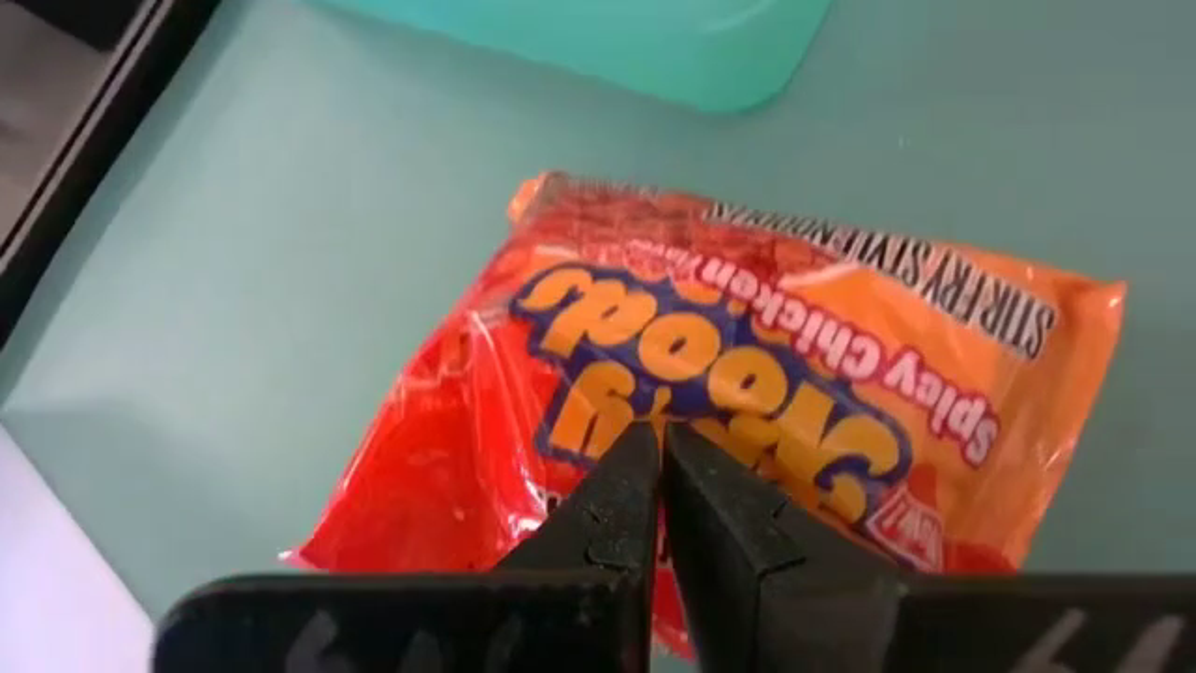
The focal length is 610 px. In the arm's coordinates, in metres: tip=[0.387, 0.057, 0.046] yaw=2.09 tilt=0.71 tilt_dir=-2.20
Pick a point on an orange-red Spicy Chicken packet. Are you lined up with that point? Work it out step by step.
Orange-red Spicy Chicken packet: at (785, 400)
Spot straight below the gripper: (714, 471)
Gap right in the image ≈ 0.023 m
Gap up in the image ≈ 0.008 m
Image right, in the arm's axes = (cos(yaw), sin(yaw)) = (cos(2.09), sin(2.09)) = (-0.496, 0.868)
Image up, in the arm's axes = (-sin(yaw), cos(yaw)) = (-0.868, -0.496)
Move = gap right * image right + gap up * image up = 0.023 * (-0.496, 0.868) + 0.008 * (-0.868, -0.496) = (-0.018, 0.016) m
Target = tip + move = (0.387, 0.057) + (-0.018, 0.016) = (0.369, 0.073) m
Length of the move = sqrt((-0.018)^2 + 0.016^2) = 0.024 m
Lined up (within 0.02 m)? 0.024 >= 0.02, so no
